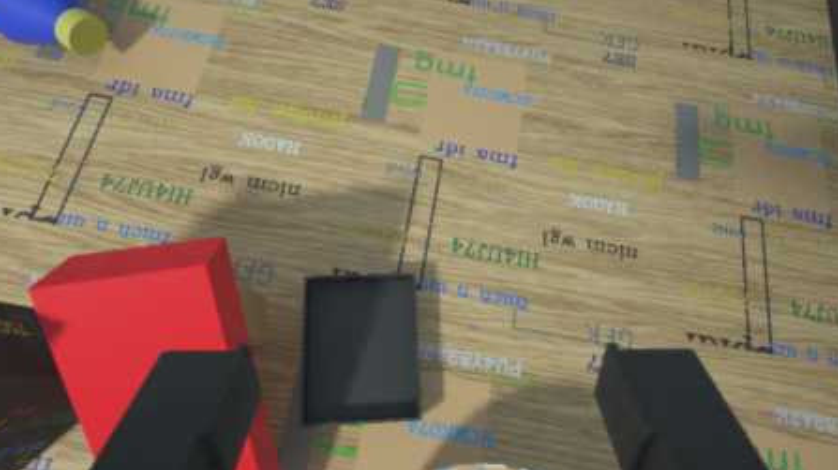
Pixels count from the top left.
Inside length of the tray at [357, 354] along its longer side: 3.5 inches
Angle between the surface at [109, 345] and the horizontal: 37 deg
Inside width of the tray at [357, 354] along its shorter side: 2.8 inches
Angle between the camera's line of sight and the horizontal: 74 deg
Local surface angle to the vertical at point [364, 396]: 90 deg
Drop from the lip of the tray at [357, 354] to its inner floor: 0.7 inches
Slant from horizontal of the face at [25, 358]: 90 deg
